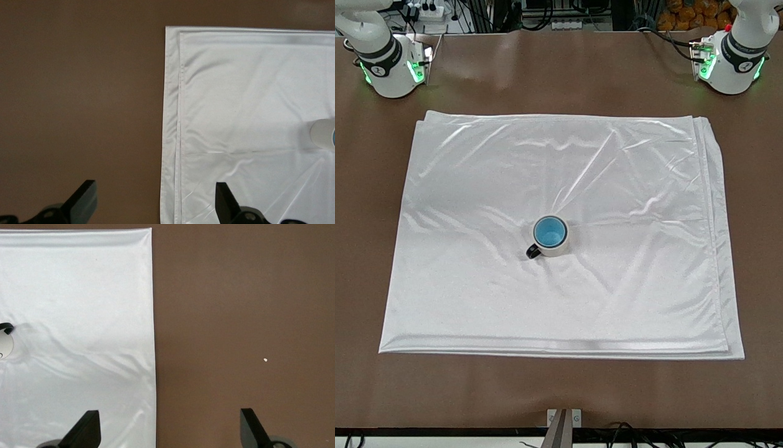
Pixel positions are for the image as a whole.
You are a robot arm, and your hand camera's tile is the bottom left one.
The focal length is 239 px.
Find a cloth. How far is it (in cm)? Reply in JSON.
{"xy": [69, 299], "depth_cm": 64.4}
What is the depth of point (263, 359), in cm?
65.5
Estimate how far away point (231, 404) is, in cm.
66.5
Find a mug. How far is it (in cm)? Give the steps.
Position in the image: (0, 347)
Edge pixels: (1, 323), (1, 359)
Size in the image = 359 − 323 = 36 px
Real size ≈ 9.5 cm
Depth = focal length × real size ÷ size in the image = 239 × 9.5 ÷ 36 = 63.1 cm
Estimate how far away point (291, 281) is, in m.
0.64
